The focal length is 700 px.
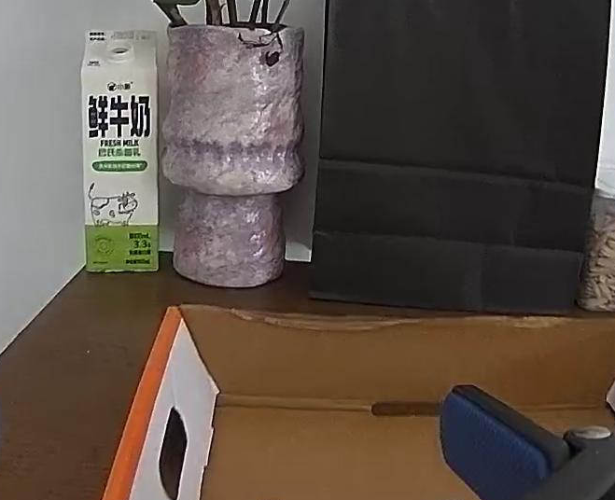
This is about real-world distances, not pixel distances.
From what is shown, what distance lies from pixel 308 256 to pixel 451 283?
161 millimetres

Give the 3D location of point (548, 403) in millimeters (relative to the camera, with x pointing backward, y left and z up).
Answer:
(-474, -175, -110)

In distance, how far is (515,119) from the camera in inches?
23.31

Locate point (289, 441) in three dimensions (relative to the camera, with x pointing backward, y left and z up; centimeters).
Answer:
(-42.7, 0.9, -12.0)

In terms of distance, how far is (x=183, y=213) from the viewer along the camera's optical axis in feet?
2.16

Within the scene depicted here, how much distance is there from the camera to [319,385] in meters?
0.46

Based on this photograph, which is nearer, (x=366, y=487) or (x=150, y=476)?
(x=150, y=476)

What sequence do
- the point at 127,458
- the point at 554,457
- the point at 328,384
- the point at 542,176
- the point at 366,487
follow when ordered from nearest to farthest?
the point at 554,457 < the point at 127,458 < the point at 366,487 < the point at 328,384 < the point at 542,176

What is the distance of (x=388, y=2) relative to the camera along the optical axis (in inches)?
22.74

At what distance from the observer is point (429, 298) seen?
2.114 feet

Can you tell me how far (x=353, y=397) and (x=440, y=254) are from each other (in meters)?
0.21

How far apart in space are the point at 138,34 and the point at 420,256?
1.115 feet

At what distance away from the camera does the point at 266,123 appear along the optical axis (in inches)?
23.74

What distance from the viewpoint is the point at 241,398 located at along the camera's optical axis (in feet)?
1.51

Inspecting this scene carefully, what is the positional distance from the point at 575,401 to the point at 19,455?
38.0 centimetres

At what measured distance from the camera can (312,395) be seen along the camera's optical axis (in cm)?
46.3

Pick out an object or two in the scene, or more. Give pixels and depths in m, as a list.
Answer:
- brown desk [60, 352]: 0.515 m

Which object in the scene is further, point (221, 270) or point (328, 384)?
point (221, 270)
